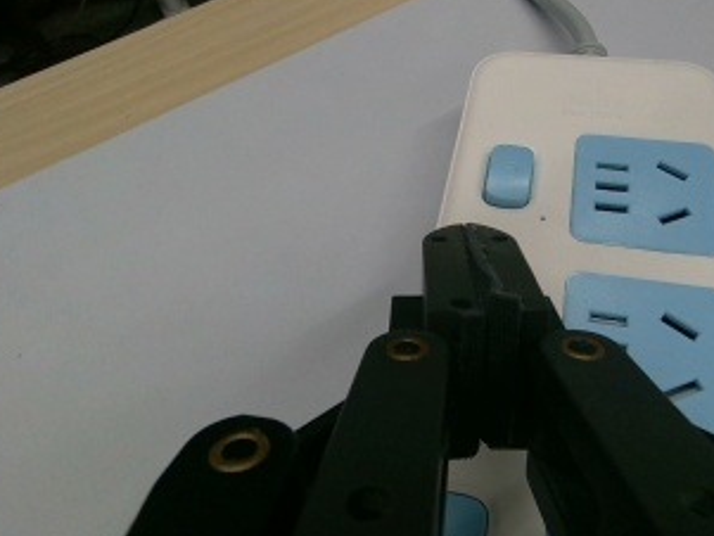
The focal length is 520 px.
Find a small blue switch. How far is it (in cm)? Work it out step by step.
Location: (508, 174)
Endpoints: (485, 176), (532, 176)
Span in pixels = 532 - 485 = 47 px
True span ~ 1.2 cm
Depth = focal length * true span / span in pixels = 520 * 1.2 / 47 = 13.3 cm
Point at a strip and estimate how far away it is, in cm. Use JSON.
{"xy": [625, 115], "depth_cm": 13.9}
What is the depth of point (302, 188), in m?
0.173
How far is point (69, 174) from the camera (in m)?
0.185
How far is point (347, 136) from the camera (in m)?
0.184
